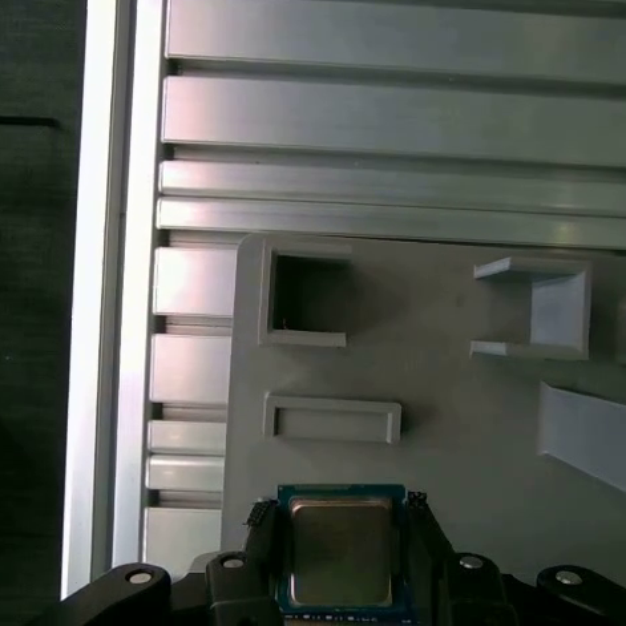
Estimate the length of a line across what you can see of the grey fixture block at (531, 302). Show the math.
Physical size: about 3.8 cm
Edge pixels: (529, 356), (533, 258)
Size in the image = sqrt((533 - 529)^2 + (356 - 258)^2) = 98 px
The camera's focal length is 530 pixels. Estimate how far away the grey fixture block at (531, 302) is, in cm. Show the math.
Distance = focal length * physical size / size in the image = 530 * 3.8 / 98 = 20.6 cm
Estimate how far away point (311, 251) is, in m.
0.201
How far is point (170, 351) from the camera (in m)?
0.241
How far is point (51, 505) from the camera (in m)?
1.065
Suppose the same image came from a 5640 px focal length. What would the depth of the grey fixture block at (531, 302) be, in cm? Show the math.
Distance = focal length * physical size / size in the image = 5640 * 3.8 / 98 = 218.7 cm
